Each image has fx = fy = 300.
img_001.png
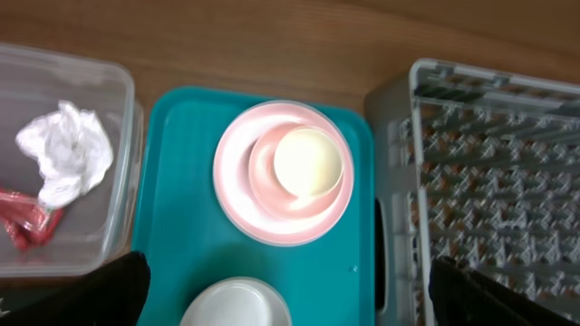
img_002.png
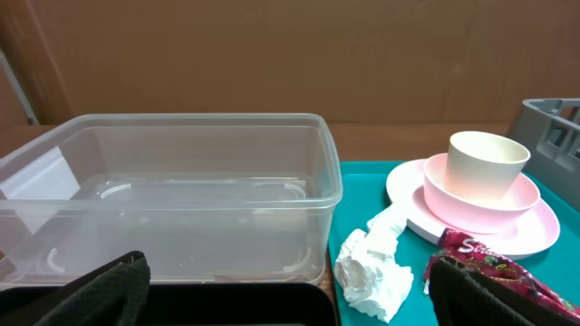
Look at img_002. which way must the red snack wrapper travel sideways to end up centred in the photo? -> Left.
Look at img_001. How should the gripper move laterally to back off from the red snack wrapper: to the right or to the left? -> Right.
